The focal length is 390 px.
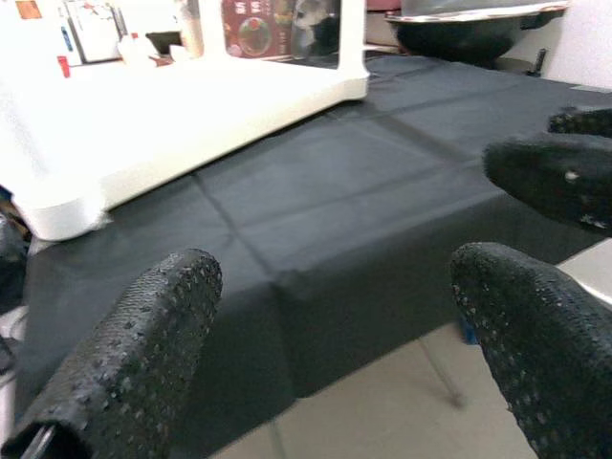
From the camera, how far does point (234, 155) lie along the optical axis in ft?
1.692

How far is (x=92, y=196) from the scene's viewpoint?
1.178 feet

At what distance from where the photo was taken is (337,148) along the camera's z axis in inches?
20.23

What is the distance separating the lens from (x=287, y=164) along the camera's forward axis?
1.568ft

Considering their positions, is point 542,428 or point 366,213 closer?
point 542,428

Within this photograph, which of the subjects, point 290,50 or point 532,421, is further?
point 290,50

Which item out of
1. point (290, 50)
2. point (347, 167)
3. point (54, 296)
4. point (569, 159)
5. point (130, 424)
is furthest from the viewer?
point (290, 50)

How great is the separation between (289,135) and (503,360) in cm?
52.2

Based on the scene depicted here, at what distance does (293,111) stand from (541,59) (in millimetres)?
817

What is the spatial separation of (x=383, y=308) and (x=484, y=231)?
0.119 m

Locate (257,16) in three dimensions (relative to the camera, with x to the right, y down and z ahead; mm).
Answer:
(-133, -575, 1054)

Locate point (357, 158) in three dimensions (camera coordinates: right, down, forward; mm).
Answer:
(62, -86, 481)

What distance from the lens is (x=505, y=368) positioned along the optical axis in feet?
0.258

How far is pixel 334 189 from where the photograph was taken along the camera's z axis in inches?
16.25

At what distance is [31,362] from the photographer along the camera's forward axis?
23.5cm

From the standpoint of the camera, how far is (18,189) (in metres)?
0.324

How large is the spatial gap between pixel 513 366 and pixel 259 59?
3.811 ft

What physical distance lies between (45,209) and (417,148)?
1.346 feet

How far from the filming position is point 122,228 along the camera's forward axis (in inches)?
14.69

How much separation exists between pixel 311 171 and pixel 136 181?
0.190 m

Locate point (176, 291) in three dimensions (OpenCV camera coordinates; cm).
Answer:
(-2.6, 1.3, 7.7)

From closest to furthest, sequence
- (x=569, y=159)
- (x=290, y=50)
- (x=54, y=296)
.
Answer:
(x=569, y=159) → (x=54, y=296) → (x=290, y=50)
